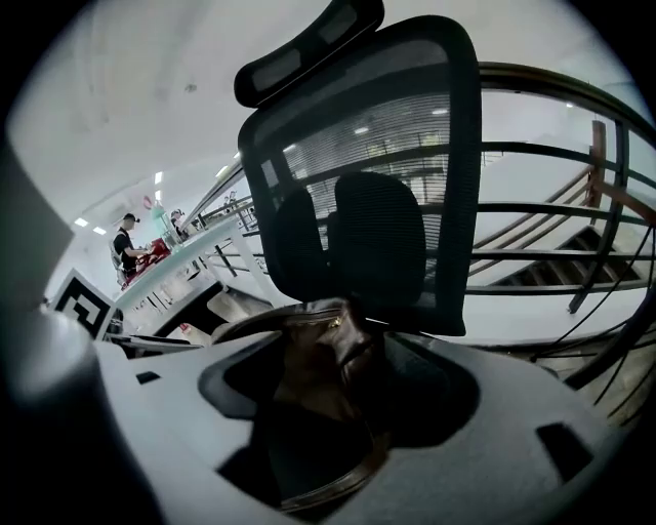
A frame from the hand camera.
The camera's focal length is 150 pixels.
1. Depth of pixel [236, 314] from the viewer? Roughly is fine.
127 cm
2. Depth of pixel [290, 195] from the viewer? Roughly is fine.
30 cm
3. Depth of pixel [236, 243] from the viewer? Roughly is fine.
76 cm
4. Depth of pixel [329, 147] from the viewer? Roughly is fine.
22 cm
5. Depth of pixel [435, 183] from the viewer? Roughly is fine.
16 cm
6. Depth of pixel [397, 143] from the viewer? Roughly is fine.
17 cm
